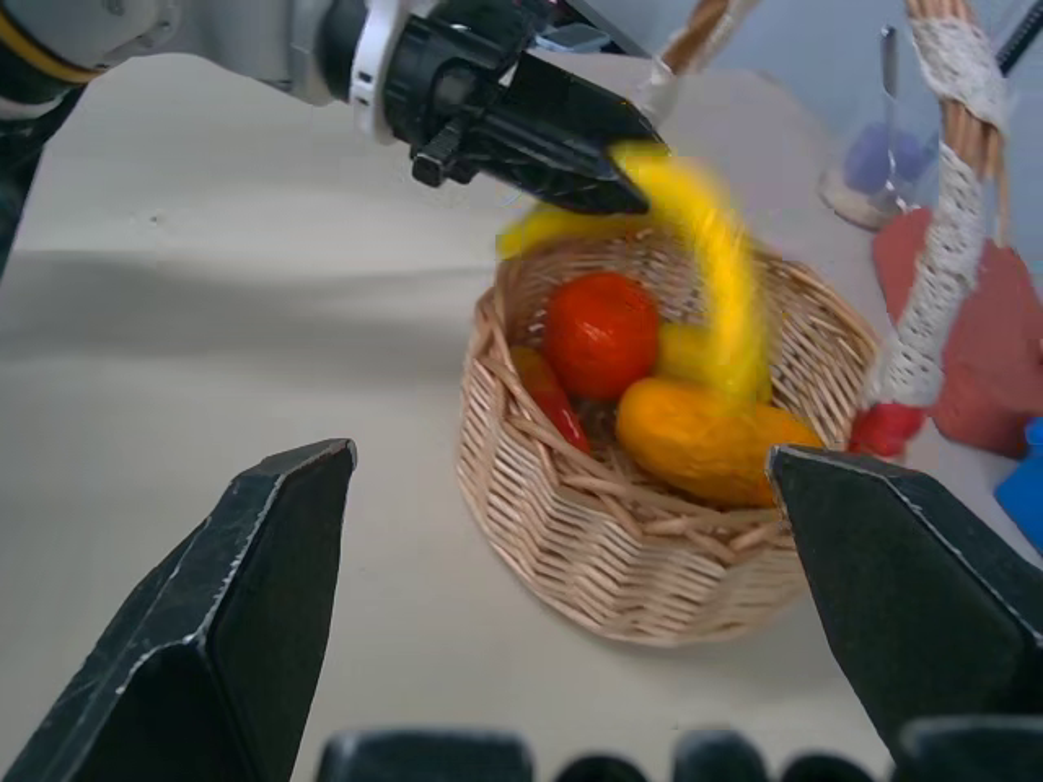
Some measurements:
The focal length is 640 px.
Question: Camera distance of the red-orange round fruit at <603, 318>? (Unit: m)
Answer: Roughly 0.330 meters.

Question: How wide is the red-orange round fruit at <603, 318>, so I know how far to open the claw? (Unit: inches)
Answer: Roughly 2.4 inches.

